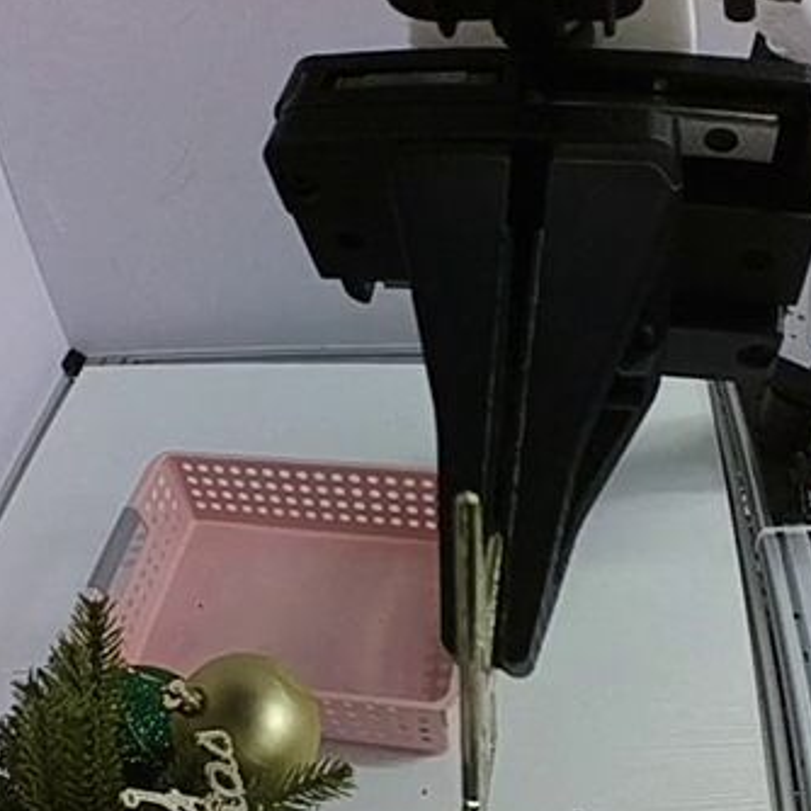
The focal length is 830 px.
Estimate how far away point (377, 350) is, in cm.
91.4
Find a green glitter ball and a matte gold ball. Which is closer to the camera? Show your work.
Green glitter ball: pixel (146, 722), depth: about 25.8 cm
Matte gold ball: pixel (248, 695), depth: about 28.6 cm
Depths: 25.8 < 28.6
Answer: green glitter ball
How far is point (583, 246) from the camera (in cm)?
11.9
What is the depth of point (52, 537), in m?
0.722
